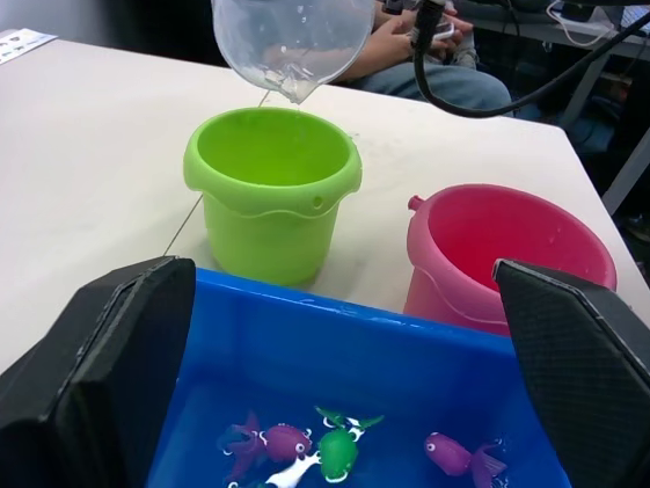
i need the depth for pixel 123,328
6.4cm
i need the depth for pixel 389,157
47.6cm
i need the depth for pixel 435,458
21.2cm
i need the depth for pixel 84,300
6.9cm
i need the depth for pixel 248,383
23.3cm
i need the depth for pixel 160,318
7.7cm
